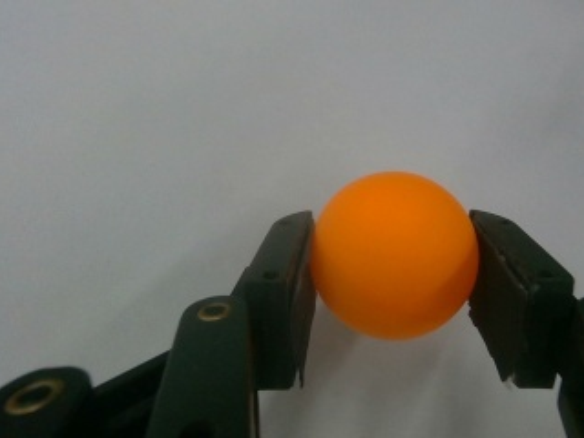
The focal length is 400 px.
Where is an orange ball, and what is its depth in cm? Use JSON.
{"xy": [393, 265], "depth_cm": 6.9}
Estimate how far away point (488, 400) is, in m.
0.12
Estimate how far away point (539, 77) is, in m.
0.22
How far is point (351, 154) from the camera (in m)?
0.16
